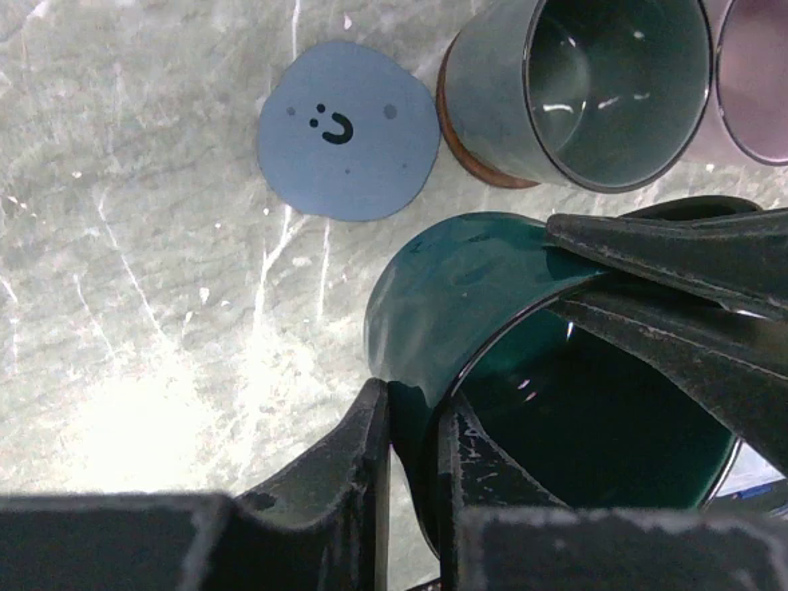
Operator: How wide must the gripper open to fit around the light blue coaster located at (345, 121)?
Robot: 84mm
